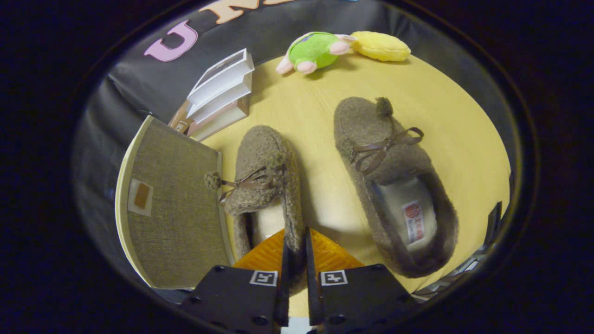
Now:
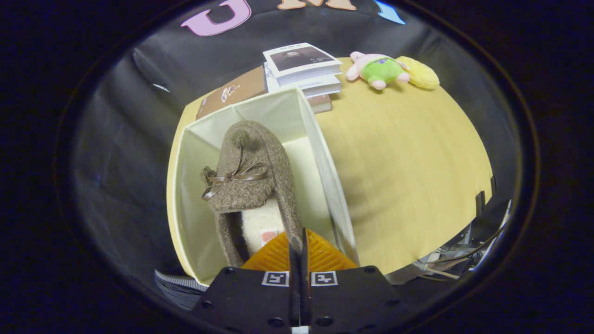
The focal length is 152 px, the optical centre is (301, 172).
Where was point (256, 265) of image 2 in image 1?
on the gripper
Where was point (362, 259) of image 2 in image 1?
hidden
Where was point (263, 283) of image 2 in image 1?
on the gripper
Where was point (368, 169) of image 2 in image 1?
hidden
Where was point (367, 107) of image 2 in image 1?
[291, 101]
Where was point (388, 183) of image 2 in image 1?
hidden
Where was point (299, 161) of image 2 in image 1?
hidden
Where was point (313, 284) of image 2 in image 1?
on the gripper
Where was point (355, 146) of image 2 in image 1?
hidden
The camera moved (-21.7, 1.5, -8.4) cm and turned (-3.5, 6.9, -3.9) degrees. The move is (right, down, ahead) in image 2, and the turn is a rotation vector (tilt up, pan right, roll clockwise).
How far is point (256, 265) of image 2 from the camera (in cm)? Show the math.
Match in image 1: it moves with the camera, so can't triangulate
Depth ≈ 8.2 cm
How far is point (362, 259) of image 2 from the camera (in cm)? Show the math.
Match in image 1: hidden, so can't triangulate
Depth ≈ 23.5 cm
